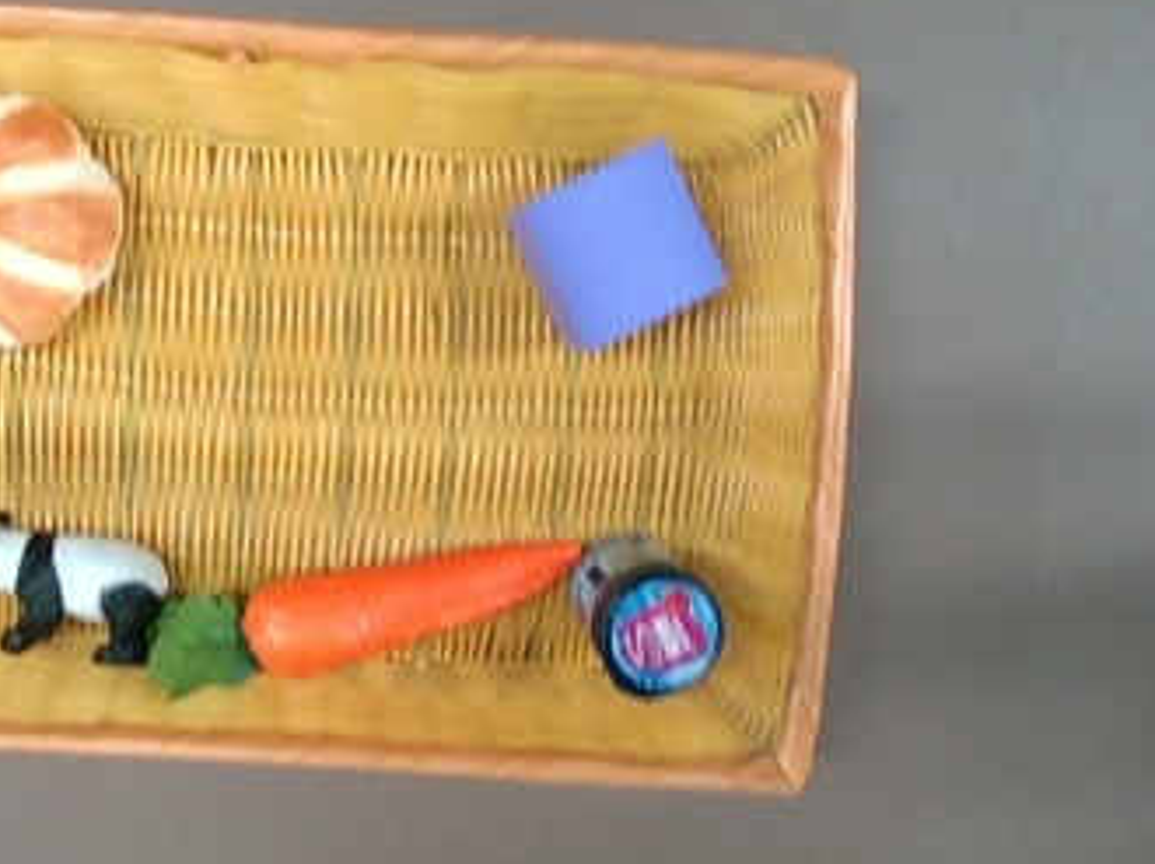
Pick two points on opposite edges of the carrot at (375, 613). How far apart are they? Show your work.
Physical span ≈ 13.1 cm
Opposite edges: (245, 635), (555, 583)
Span in pixels = √((555 - 245)² + (635 - 583)²) = 314 px
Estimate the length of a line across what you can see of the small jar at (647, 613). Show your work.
Physical span ≈ 4.7 cm
Opposite edges: (592, 641), (705, 584)
Span in pixels = √((705 - 592)² + (641 - 584)²) = 127 px
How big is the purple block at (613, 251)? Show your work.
Physical span ≈ 6.5 cm
Opposite edges: (539, 289), (695, 211)
Span in pixels = √((695 - 539)² + (289 - 211)²) = 174 px
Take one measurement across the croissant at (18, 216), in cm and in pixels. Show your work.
Physical span ≈ 9.6 cm
Opposite edges: (9, 348), (27, 101)
Span in pixels = √((27 - 9)² + (348 - 101)²) = 248 px
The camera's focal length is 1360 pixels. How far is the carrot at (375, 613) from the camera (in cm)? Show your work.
Distance = focal length · physical span / span in pixels = 1360 · 13.1 / 314 = 56.7 cm
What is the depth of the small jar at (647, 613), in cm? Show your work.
Distance = focal length · physical span / span in pixels = 1360 · 4.7 / 127 = 50.3 cm
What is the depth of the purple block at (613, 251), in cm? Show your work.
Distance = focal length · physical span / span in pixels = 1360 · 6.5 / 174 = 50.8 cm
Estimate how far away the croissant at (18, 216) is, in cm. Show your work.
Distance = focal length · physical span / span in pixels = 1360 · 9.6 / 248 = 52.6 cm
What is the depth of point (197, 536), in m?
0.586
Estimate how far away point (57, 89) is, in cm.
53.4
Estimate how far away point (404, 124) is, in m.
0.544
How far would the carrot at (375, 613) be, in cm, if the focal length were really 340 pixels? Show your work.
Distance = focal length · physical span / span in pixels = 340 · 13.1 / 314 = 14.2 cm
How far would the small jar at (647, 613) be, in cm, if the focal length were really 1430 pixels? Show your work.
Distance = focal length · physical span / span in pixels = 1430 · 4.7 / 127 = 52.9 cm
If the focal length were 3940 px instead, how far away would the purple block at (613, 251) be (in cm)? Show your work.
Distance = focal length · physical span / span in pixels = 3940 · 6.5 / 174 = 147.2 cm
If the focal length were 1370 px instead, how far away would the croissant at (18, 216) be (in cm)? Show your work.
Distance = focal length · physical span / span in pixels = 1370 · 9.6 / 248 = 53.0 cm
